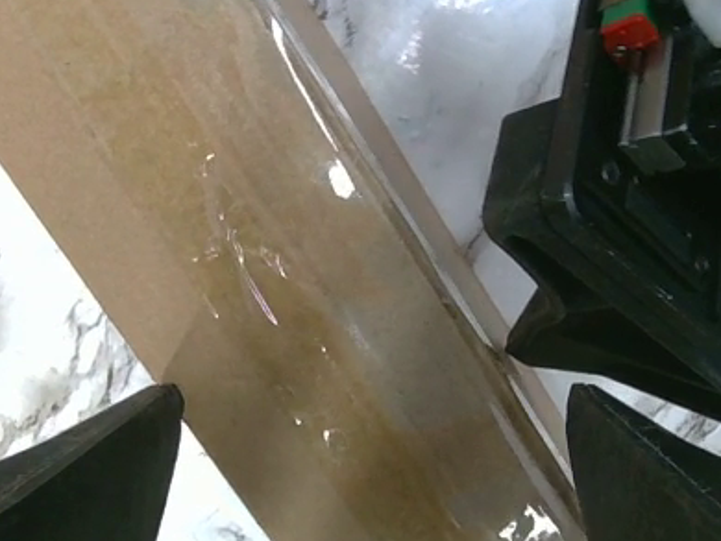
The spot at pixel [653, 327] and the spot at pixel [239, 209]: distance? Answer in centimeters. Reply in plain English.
The Euclidean distance from the spot at pixel [653, 327] to the spot at pixel [239, 209] measures 8.0 cm.
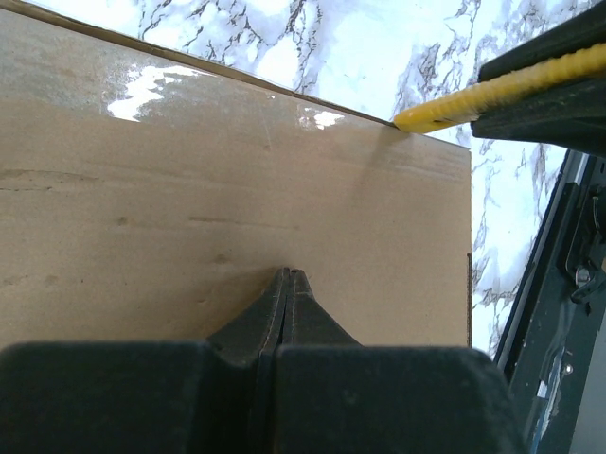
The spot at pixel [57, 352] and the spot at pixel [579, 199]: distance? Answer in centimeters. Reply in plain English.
The Euclidean distance from the spot at pixel [57, 352] to the spot at pixel [579, 199] measures 51.0 cm.
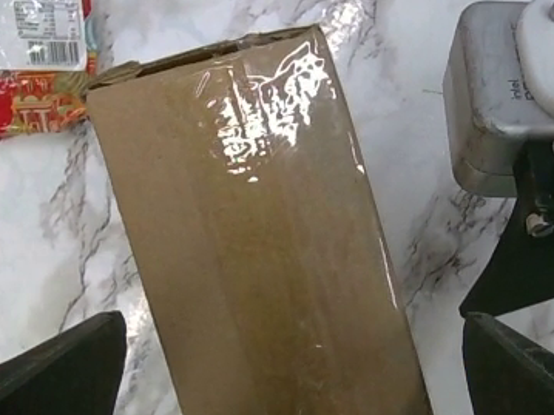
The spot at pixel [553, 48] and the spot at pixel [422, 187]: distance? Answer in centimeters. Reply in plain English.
The Euclidean distance from the spot at pixel [553, 48] to the spot at pixel [422, 187] measures 21.4 cm.
